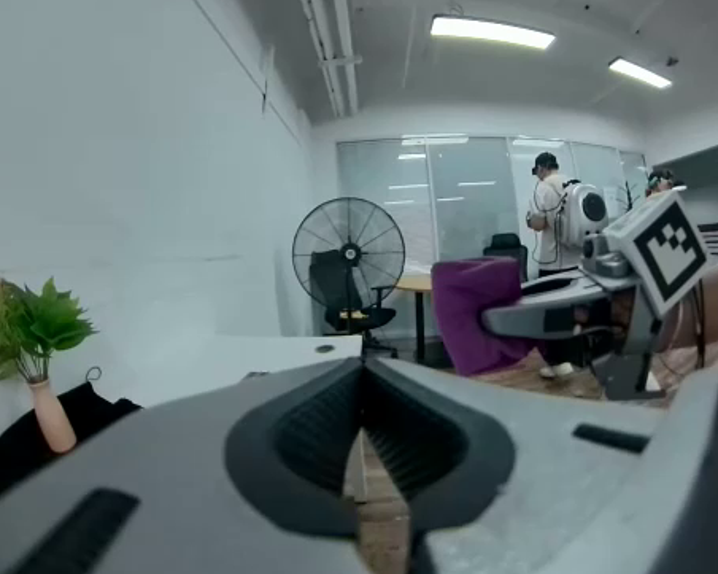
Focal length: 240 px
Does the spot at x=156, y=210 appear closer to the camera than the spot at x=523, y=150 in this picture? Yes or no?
yes
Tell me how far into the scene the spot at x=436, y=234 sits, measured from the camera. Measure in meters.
2.6 metres
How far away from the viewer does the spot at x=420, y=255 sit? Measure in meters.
2.7 metres
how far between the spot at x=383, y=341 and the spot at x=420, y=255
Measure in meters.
1.1 metres
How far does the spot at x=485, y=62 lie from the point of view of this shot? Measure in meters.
2.0 metres
